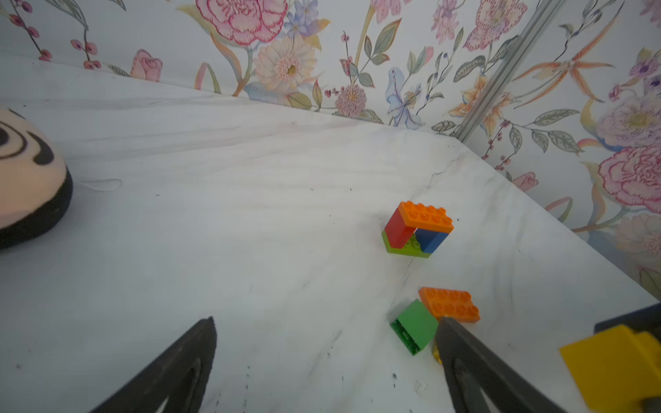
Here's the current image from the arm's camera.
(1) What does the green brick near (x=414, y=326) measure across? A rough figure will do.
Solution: To grasp the green brick near (x=414, y=326), the gripper must open about 4 centimetres.
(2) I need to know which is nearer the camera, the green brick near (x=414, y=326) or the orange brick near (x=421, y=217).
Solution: Measured from the camera, the closer of the green brick near (x=414, y=326) and the orange brick near (x=421, y=217) is the green brick.
